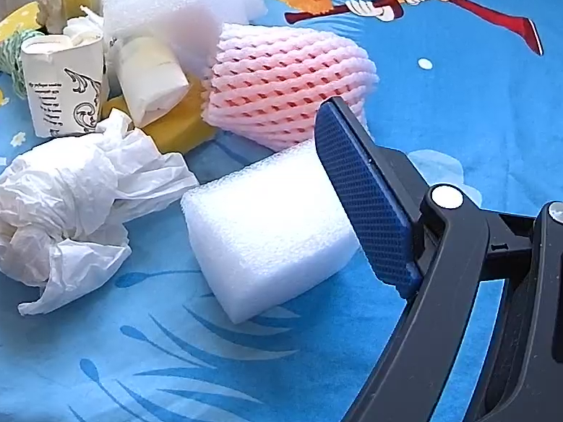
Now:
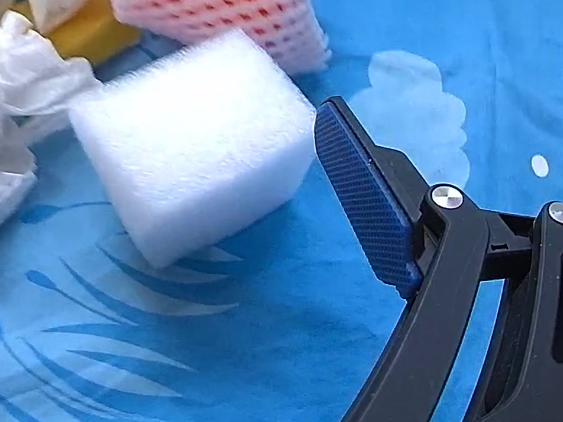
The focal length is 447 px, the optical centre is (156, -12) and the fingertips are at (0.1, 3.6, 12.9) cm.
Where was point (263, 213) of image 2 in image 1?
[320, 280]
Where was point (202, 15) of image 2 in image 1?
[281, 125]
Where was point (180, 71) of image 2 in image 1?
[271, 172]
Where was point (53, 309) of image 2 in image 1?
[143, 357]
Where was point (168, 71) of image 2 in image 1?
[262, 172]
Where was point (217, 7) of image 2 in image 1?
[294, 119]
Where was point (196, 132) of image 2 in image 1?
[286, 219]
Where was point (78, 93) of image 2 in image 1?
[174, 183]
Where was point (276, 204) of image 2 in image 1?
[330, 273]
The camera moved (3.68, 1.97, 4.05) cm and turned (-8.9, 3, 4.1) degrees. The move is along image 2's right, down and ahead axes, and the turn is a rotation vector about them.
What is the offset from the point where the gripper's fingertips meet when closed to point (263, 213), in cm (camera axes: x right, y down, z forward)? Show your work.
In image 1: (320, 280)
Lens distortion: too large to triangulate
Depth by eye ~ 15.2 cm
Right of the camera ~ 4.1 cm
Down from the camera ~ 8.6 cm
Offset = (right, down, depth) - fingertips = (4.1, 8.6, 15.2) - (0.1, 3.6, 12.9) = (4.0, 5.0, 2.3) cm
Between the fingers? no
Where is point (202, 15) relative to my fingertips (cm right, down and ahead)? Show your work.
In image 1: (281, 125)
Lens distortion: too large to triangulate
Depth by eye ~ 18.4 cm
Right of the camera = (x - centre x) * depth / focal length = (202 - 156) * 18.4 / 447 = 1.9 cm
Down from the camera = (y - centre y) * depth / focal length = (15 - (-12)) * 18.4 / 447 = 1.1 cm
Offset = (right, down, depth) - fingertips = (1.9, 1.1, 18.4) - (0.1, 3.6, 12.9) = (1.8, -2.5, 5.5) cm
Between the fingers? no
